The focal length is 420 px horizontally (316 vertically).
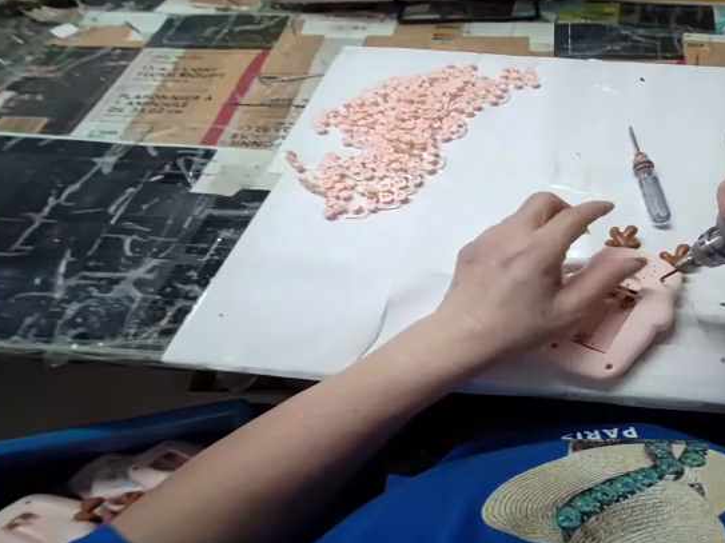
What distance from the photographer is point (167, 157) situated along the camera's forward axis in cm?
46.0

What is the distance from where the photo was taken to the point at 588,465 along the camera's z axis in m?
0.182

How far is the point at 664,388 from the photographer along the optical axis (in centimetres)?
20.9

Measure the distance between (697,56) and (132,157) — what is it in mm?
522

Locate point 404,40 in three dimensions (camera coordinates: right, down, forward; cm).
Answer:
(4.2, -30.3, 44.9)

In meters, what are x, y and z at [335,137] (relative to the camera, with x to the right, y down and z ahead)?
(-0.018, -0.149, 0.405)

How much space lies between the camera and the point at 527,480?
184 mm

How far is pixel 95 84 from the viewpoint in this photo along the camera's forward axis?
544mm

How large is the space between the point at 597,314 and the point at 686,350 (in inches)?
2.62

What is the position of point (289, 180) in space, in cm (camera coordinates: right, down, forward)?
(-5.1, -9.6, 39.8)

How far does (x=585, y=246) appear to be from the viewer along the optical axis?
272 mm

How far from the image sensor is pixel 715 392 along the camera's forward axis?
0.196 meters

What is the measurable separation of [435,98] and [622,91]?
0.169m

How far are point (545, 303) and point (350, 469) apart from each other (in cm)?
16.0

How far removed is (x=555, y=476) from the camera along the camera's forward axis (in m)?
0.182

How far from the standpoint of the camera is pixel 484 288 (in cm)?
20.6
